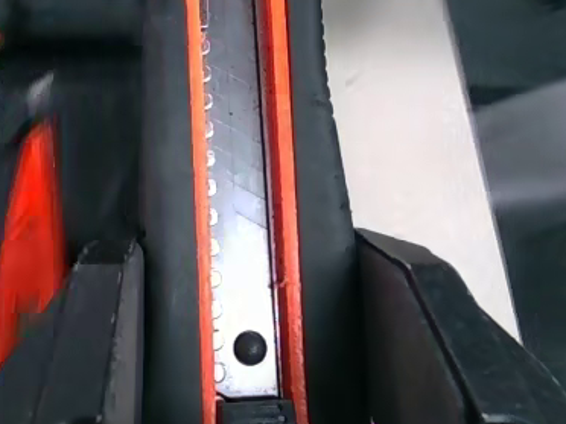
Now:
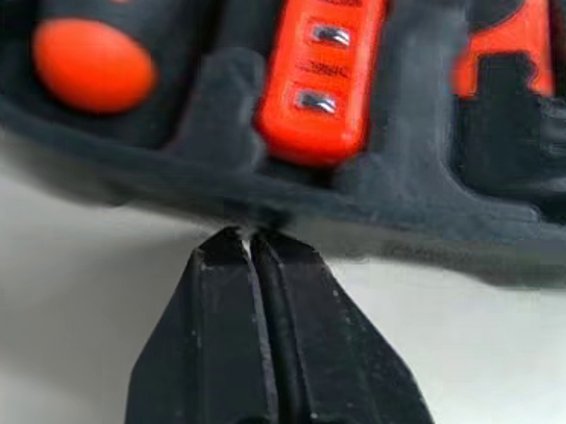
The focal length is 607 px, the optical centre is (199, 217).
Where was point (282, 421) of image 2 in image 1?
on the gripper
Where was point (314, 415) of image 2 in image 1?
on the gripper
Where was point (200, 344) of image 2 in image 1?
on the gripper
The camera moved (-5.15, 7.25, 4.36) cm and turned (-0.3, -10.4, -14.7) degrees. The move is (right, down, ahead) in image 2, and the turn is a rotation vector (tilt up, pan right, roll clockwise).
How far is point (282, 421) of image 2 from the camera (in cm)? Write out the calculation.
In image 1: it moves with the camera, so can't triangulate
Depth ≈ 6.3 cm
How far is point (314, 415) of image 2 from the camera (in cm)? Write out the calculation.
In image 1: it moves with the camera, so can't triangulate
Depth ≈ 5.8 cm
